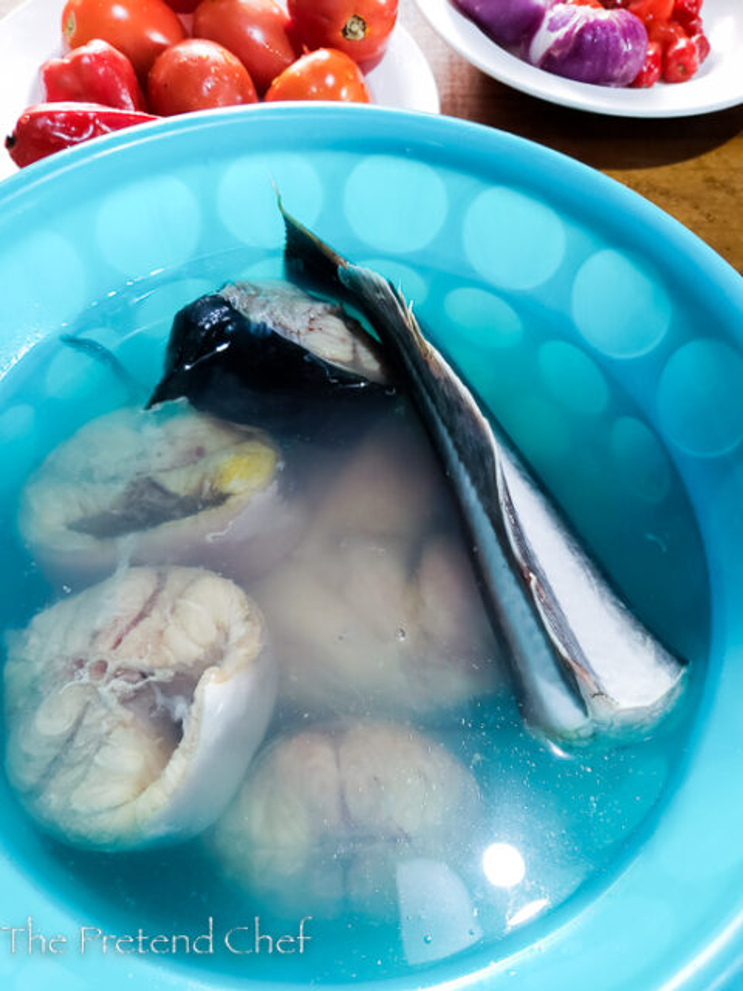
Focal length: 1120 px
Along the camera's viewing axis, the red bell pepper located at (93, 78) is 22.8 inches out.
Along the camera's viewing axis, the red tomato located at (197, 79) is 22.9 inches out.
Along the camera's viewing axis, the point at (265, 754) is 15.6 inches out.
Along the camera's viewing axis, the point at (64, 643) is 16.0 inches out.
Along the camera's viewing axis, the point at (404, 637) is 16.5 inches out.
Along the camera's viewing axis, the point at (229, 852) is 15.1 inches out.
